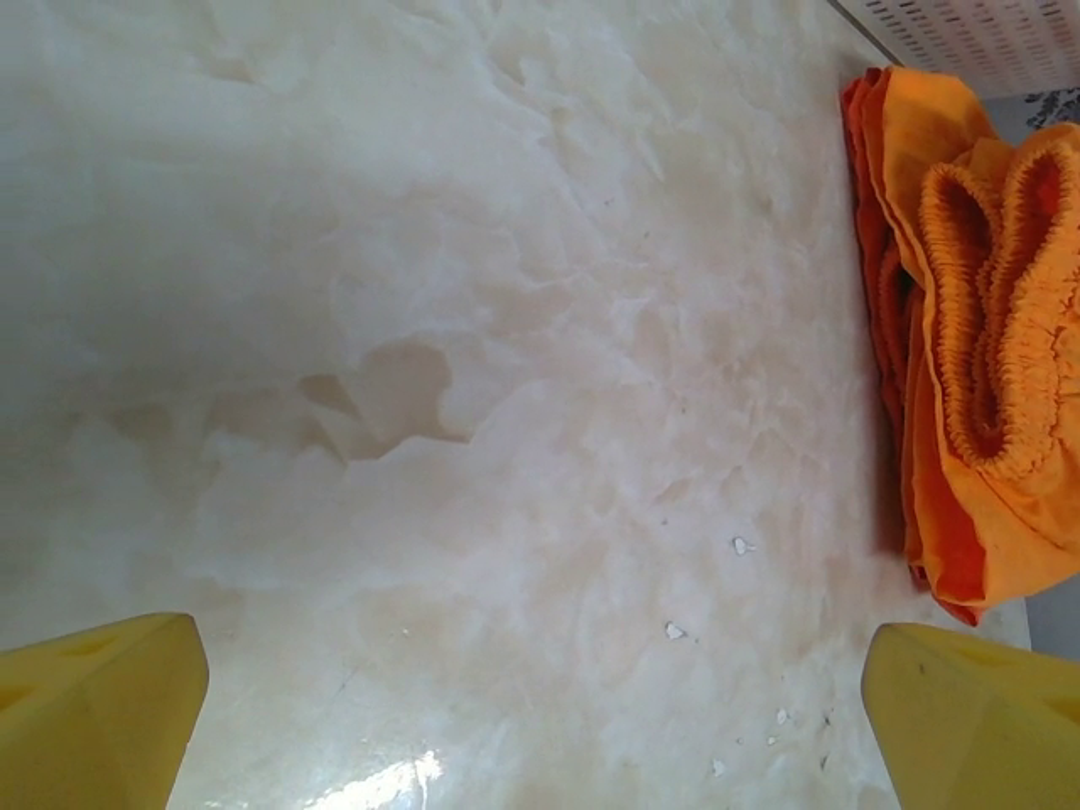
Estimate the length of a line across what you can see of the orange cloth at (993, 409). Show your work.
Physical span: about 28.3 cm
Opposite edges: (956, 79), (1014, 596)
Span in the image = sqrt((1014 - 956)^2 + (596 - 79)^2) = 520 px
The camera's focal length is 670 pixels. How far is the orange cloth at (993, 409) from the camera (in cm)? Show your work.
Depth = focal length * physical span / span in the image = 670 * 28.3 / 520 = 36.5 cm
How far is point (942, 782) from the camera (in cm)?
7.8
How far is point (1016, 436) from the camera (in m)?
0.303
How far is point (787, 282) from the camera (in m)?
0.305
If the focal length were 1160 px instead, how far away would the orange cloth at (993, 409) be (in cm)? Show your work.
Depth = focal length * physical span / span in the image = 1160 * 28.3 / 520 = 63.1 cm
